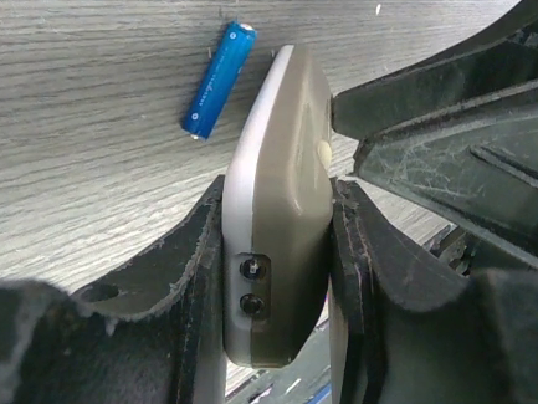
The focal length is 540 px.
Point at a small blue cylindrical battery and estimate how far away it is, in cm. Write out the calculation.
Pixel: (240, 35)
Opposite edges: (193, 134), (245, 25)
Span in the image = √((245 − 193)² + (134 − 25)²) = 121 px
Actual span ≈ 4.2 cm
Depth = focal length × actual span ÷ span in the image = 540 × 4.2 ÷ 121 = 18.7 cm
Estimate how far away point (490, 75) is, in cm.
20.6
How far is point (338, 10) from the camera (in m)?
0.24
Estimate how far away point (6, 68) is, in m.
0.14
